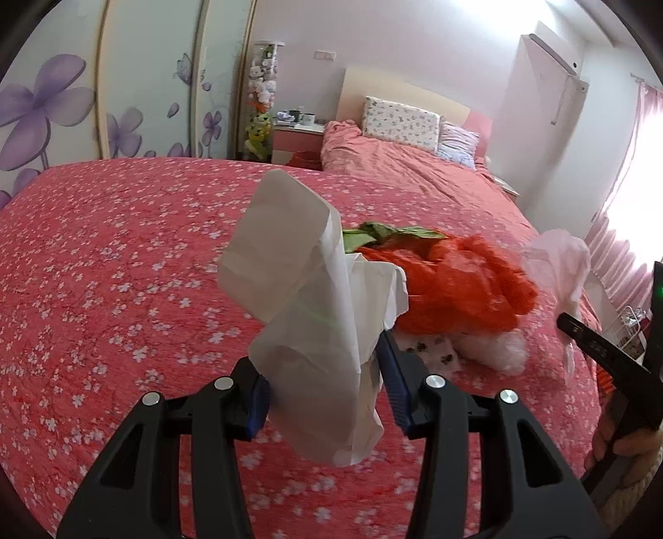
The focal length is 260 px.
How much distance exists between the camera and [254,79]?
5.249 ft

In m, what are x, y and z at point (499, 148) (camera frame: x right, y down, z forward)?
(1.828, -1.325, 2.078)

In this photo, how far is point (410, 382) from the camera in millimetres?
76

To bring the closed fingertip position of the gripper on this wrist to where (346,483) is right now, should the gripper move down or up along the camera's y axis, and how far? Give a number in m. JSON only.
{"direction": "down", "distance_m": 0.091}

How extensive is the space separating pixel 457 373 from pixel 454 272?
89 millimetres

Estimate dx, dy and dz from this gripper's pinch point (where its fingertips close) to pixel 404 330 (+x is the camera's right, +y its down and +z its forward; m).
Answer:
(0.057, 0.010, 0.055)

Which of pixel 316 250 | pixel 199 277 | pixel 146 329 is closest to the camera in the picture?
pixel 316 250

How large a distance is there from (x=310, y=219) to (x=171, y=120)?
153.1 cm

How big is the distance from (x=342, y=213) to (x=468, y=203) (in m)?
1.252

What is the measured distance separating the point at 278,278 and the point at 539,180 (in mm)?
3579

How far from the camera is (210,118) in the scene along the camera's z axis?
1.464 meters

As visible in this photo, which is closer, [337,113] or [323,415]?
[323,415]

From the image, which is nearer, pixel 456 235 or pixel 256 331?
pixel 256 331

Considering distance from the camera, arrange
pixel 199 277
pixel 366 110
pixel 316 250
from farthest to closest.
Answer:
pixel 366 110 > pixel 199 277 > pixel 316 250

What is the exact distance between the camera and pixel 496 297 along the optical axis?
0.160m

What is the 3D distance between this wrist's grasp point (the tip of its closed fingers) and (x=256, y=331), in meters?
0.076

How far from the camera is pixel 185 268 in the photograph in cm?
21.0

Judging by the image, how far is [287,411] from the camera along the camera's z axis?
0.088 meters

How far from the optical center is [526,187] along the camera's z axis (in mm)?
2341

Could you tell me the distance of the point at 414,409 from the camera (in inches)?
2.61

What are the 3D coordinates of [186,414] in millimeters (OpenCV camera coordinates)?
(-45, 45, 62)

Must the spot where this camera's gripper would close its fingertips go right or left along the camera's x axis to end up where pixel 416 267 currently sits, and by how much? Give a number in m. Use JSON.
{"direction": "right", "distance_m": 0.064}

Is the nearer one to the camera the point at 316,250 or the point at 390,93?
the point at 316,250

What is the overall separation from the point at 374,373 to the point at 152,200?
346mm

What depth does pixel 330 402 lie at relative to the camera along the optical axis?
0.082m

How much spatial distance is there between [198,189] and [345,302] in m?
0.329

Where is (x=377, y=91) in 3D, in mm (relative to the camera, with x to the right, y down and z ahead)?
(402, -1530, 1759)
